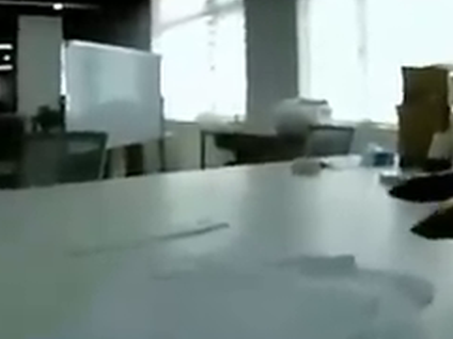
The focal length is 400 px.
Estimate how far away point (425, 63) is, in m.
2.17
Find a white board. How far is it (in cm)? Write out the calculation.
Pixel: (113, 83)
Opposite edges: (111, 46), (115, 146)
Apparent size = √((115 − 111)² + (146 − 46)²) = 100 px
True size ≈ 59.7 cm
Distance from the camera = focal length × true size / apparent size = 400 × 59.7 / 100 = 238.8 cm
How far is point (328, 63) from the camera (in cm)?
284.4
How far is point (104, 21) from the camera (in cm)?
591.9
